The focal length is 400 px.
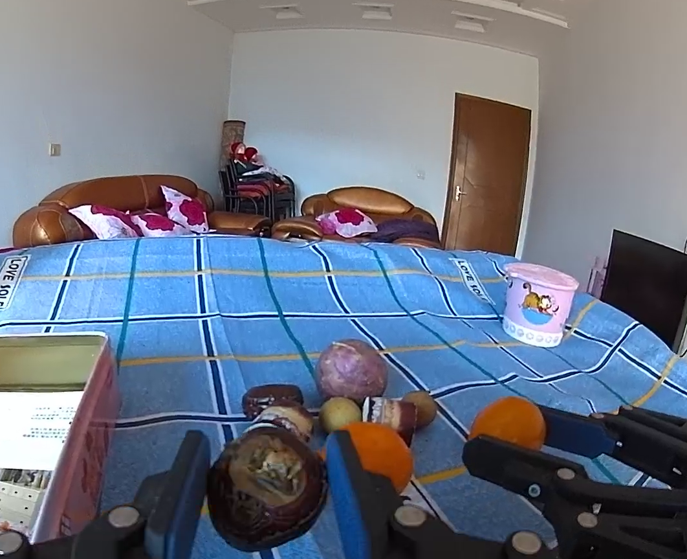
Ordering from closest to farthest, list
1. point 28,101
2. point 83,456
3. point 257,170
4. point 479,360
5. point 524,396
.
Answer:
1. point 83,456
2. point 524,396
3. point 479,360
4. point 28,101
5. point 257,170

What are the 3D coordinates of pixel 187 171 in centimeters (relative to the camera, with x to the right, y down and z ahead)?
(-153.2, -114.7, 371.2)

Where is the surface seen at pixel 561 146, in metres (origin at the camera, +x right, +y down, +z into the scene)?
(2.239, -1.400, 3.417)

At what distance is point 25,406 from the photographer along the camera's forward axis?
0.189m

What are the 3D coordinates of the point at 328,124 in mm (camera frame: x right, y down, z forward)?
(-103, -1743, 4225)

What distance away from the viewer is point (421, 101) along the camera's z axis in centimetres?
403.5

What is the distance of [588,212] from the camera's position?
3.007 m

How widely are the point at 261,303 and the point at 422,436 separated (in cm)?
22.7

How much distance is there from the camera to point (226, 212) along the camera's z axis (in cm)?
360.7

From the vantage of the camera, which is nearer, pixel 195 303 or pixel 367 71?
pixel 195 303

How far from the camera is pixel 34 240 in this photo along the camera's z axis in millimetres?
1804

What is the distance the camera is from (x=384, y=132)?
416.0 centimetres

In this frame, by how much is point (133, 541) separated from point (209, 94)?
15.213 ft

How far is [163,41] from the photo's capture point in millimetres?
2993

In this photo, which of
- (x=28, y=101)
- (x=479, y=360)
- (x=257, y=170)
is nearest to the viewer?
(x=479, y=360)

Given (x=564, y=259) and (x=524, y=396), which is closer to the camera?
(x=524, y=396)

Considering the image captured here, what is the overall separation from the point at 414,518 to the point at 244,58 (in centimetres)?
509.2

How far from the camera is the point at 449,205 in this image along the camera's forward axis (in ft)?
13.844

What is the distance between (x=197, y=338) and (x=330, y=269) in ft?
0.687

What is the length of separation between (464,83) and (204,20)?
2.878 meters

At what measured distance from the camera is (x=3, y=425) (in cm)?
16.5

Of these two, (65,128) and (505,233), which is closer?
(65,128)

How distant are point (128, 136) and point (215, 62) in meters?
1.718
